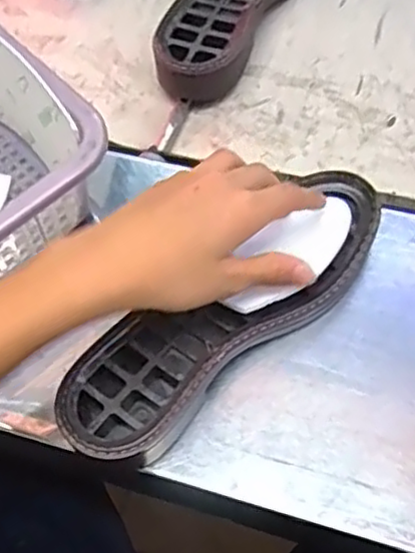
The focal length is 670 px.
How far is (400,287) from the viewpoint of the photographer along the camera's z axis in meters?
0.456

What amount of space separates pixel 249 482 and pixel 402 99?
342 mm

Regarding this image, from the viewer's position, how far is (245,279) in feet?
1.316

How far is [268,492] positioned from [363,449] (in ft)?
0.212

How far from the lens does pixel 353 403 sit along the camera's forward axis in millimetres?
416

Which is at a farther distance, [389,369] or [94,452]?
[389,369]

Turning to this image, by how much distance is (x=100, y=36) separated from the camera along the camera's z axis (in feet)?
2.079

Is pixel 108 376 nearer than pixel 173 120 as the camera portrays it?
Yes

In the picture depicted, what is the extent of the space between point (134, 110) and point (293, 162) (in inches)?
5.74

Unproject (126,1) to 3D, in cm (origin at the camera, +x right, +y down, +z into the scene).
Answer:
(-7.4, -24.5, 65.3)

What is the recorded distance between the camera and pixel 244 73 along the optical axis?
0.595m

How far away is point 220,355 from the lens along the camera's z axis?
40.9 centimetres

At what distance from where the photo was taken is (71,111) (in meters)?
0.439

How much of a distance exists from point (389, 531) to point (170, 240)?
21.0cm

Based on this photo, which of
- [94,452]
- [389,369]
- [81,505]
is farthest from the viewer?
[81,505]

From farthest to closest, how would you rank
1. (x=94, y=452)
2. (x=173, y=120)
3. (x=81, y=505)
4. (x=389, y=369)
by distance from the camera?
(x=173, y=120)
(x=81, y=505)
(x=389, y=369)
(x=94, y=452)

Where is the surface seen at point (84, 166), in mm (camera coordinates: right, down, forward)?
(-75, -65, 423)

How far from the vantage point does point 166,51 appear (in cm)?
57.7

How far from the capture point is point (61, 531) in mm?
504

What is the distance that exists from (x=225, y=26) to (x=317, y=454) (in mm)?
374

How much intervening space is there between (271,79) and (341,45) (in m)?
0.068

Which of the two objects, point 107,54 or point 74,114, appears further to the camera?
point 107,54

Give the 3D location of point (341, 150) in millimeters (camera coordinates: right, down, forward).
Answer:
(105, -96, 547)
